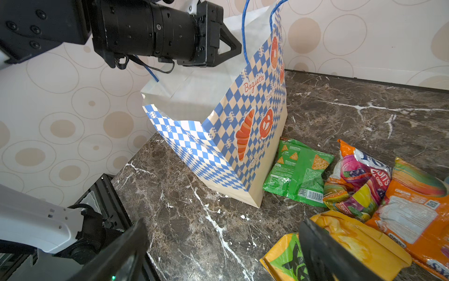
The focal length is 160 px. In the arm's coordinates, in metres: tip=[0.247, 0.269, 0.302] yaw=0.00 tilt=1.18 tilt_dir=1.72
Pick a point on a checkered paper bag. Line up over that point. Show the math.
Checkered paper bag: pixel (226, 146)
Going straight down, the gripper lands at: (273, 259)
Offset right in the picture ≈ -0.016 m
Offset up in the picture ≈ 0.104 m
Picture right, in the arm's axes = (cos(yaw), sin(yaw)) = (cos(0.00), sin(0.00)) = (1.000, 0.000)
Picture up, in the arm's axes = (-sin(yaw), cos(yaw)) = (0.000, 1.000)
Move = offset right · picture right + offset up · picture up = -0.016 · (1.000, 0.000) + 0.104 · (0.000, 1.000) = (-0.016, 0.104) m
Target = tip + move = (0.247, 0.269) + (-0.016, 0.104) = (0.231, 0.373) m
Distance to move = √((-0.016)² + 0.104²) = 0.105 m
Lined up to begin with (within 0.02 m)? 0.105 ≥ 0.02, so no
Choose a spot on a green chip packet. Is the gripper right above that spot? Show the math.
Green chip packet: pixel (293, 179)
Going straight down, the gripper lands at: (273, 259)
Offset right in the picture ≈ 0.071 m
Offset up in the picture ≈ 0.125 m
Picture right, in the arm's axes = (cos(yaw), sin(yaw)) = (cos(0.00), sin(0.00)) = (1.000, 0.000)
Picture up, in the arm's axes = (-sin(yaw), cos(yaw)) = (0.000, 1.000)
Move = offset right · picture right + offset up · picture up = 0.071 · (1.000, 0.000) + 0.125 · (0.000, 1.000) = (0.071, 0.125) m
Target = tip + move = (0.247, 0.269) + (0.071, 0.125) = (0.318, 0.394) m
Distance to move = √(0.071² + 0.125²) = 0.144 m
Lined up (within 0.02 m)? 0.144 ≥ 0.02, so no
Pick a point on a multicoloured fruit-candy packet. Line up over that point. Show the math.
Multicoloured fruit-candy packet: pixel (356, 185)
Going straight down, the gripper lands at: (273, 259)
Offset right in the picture ≈ 0.176 m
Offset up in the picture ≈ 0.099 m
Picture right, in the arm's axes = (cos(yaw), sin(yaw)) = (cos(0.00), sin(0.00)) = (1.000, 0.000)
Picture up, in the arm's axes = (-sin(yaw), cos(yaw)) = (0.000, 1.000)
Move = offset right · picture right + offset up · picture up = 0.176 · (1.000, 0.000) + 0.099 · (0.000, 1.000) = (0.176, 0.099) m
Target = tip + move = (0.247, 0.269) + (0.176, 0.099) = (0.423, 0.368) m
Distance to move = √(0.176² + 0.099²) = 0.202 m
Lined up to begin with (within 0.02 m)? 0.202 ≥ 0.02, so no
